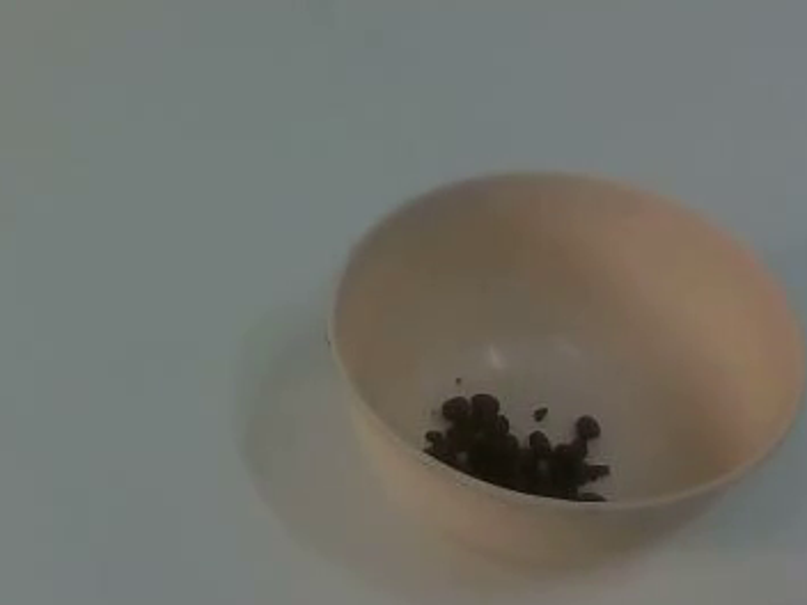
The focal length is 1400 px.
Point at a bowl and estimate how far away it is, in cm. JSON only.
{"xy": [569, 296], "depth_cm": 52.3}
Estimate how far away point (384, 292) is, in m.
0.493
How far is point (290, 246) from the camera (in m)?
0.568
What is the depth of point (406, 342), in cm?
51.7
